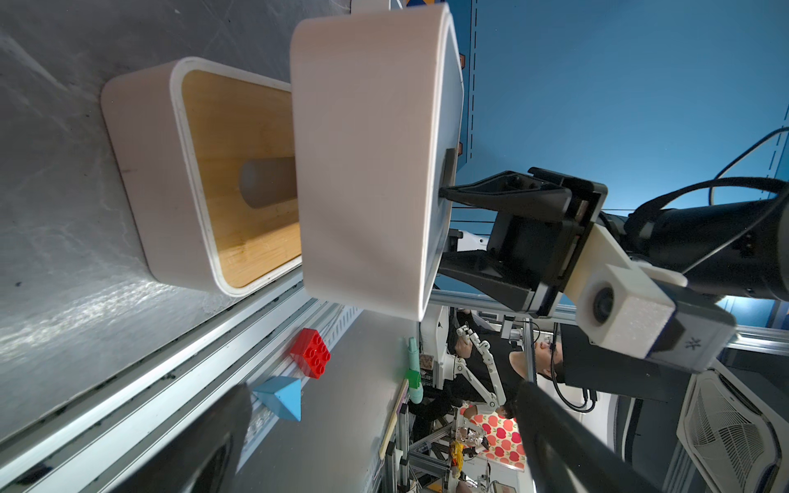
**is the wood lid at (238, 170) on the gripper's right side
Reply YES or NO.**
NO

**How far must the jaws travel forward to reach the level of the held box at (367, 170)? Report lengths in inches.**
roughly 1.9 inches

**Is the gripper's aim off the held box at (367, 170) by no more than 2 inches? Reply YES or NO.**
NO

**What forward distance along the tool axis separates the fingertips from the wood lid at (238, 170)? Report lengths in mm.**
roughly 103 millimetres

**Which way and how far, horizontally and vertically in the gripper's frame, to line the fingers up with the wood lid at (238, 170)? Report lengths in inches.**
3.4 inches to the left, 1.9 inches up

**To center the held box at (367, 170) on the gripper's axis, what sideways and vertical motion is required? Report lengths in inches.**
0.3 inches to the left, 2.4 inches up

